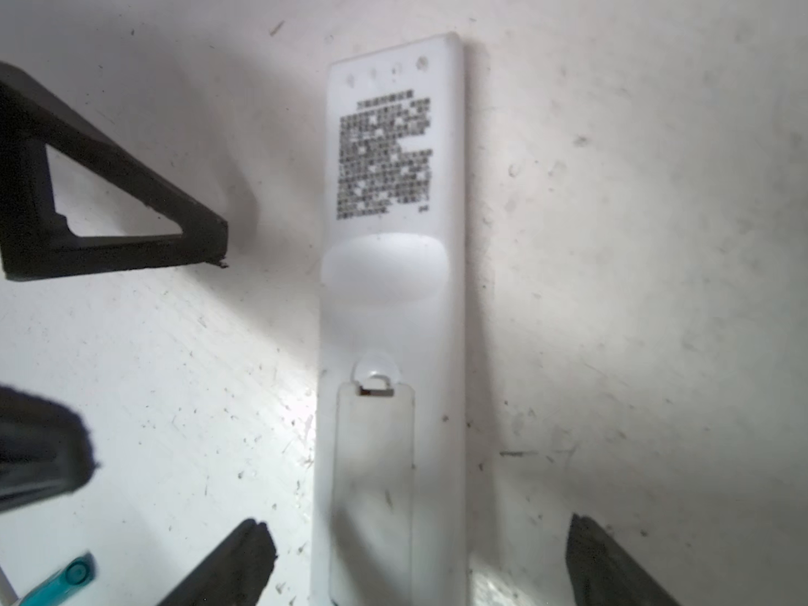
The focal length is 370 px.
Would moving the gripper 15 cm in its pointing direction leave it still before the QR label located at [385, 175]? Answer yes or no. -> No
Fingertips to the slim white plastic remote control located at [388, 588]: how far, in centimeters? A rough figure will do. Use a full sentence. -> From the fingertips, the distance to the slim white plastic remote control located at [388, 588] comes to 3 cm.
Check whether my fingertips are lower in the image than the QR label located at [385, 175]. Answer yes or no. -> Yes.
